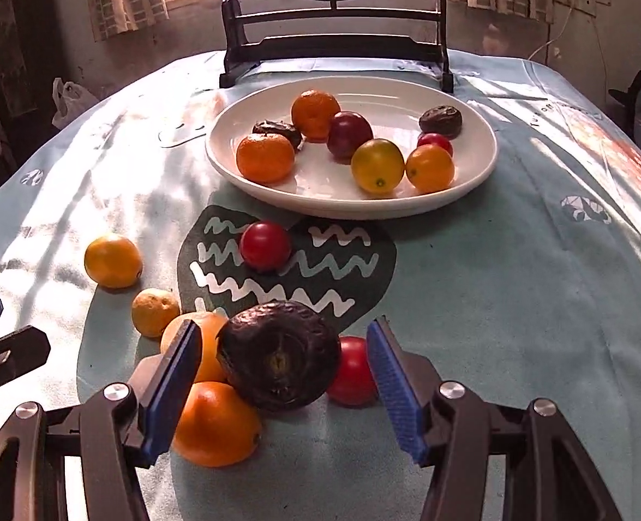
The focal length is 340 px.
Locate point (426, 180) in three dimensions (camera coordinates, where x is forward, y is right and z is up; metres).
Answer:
(0.219, 0.074, 0.054)

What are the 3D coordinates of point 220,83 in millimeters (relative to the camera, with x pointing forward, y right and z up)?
(467, -155, 283)

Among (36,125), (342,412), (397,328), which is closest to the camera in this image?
(342,412)

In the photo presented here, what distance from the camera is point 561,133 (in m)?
0.305

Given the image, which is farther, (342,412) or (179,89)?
(179,89)

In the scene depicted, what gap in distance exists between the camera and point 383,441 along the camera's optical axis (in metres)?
0.134

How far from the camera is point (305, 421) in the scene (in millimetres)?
142

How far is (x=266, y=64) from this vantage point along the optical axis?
1.789 ft

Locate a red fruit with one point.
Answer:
[264, 245]

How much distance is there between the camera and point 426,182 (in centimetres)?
22.0

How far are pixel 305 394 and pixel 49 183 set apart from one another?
1.274 feet

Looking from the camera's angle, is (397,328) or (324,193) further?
(324,193)

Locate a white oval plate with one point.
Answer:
(471,179)

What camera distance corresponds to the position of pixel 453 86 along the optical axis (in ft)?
1.412

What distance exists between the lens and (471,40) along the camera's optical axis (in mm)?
870

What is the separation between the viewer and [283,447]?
0.133 meters

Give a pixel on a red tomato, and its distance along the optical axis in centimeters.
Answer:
[352,372], 13.6 centimeters

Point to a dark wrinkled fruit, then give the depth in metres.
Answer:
(279, 362), 0.120 metres

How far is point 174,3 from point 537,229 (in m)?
1.349

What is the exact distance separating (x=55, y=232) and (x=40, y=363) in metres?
0.203

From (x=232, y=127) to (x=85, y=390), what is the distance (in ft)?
0.854
